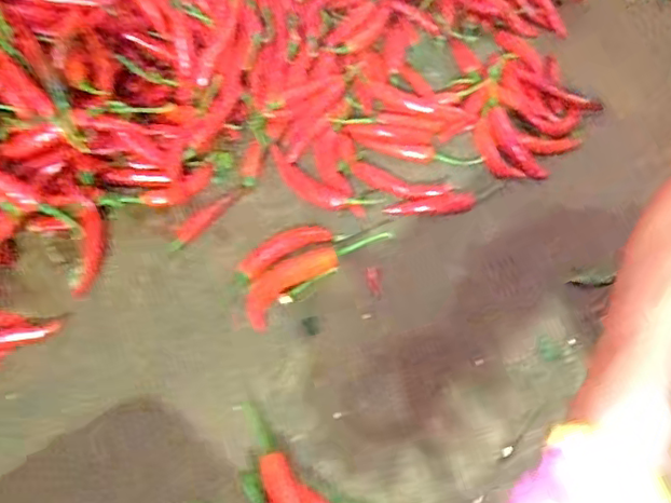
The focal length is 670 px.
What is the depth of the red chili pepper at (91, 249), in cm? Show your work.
Opposite edges: (92, 203), (83, 294)
Actual size ≈ 8.9 cm
Apparent size = sqrt((92 - 83)^2 + (294 - 203)^2) = 91 px
Depth = focal length * actual size / apparent size = 670 * 8.9 / 91 = 65.5 cm
